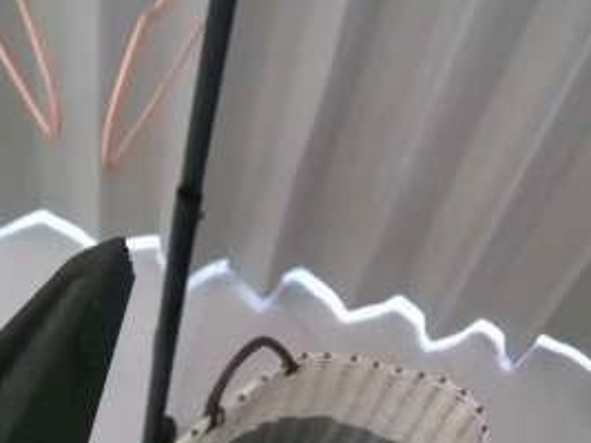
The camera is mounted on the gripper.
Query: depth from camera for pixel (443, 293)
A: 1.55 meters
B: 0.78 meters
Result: A
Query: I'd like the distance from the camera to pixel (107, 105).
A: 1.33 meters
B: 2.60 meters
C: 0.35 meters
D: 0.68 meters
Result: A
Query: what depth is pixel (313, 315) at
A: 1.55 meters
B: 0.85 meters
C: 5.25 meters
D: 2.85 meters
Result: A
